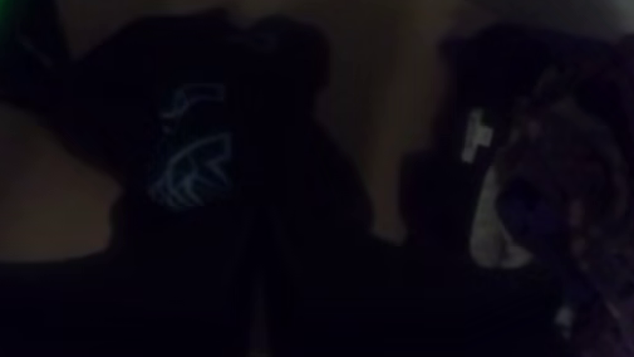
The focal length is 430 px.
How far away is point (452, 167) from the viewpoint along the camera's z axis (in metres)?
0.346

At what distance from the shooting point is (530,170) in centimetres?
25.4

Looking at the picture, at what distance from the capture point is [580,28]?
0.579 m

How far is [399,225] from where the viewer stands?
40.5cm

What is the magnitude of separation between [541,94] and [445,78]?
168 millimetres

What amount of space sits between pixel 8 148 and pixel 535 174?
1.469 feet

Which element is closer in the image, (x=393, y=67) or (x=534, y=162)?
(x=534, y=162)

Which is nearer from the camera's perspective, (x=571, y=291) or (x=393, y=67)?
(x=571, y=291)

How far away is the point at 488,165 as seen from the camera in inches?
13.00

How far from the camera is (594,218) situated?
221 millimetres

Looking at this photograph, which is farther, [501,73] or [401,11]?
[401,11]

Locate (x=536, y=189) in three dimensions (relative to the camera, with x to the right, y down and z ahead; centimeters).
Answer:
(13.9, 1.3, 25.0)

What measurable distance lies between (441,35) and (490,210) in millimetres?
237

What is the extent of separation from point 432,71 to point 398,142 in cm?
9.7

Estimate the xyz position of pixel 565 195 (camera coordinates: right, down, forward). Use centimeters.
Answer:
(15.3, 1.7, 23.5)

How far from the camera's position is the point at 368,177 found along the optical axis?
41.0 cm

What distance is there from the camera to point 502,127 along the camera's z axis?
323 mm

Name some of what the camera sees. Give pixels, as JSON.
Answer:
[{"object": "shirt", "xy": [200, 118]}]
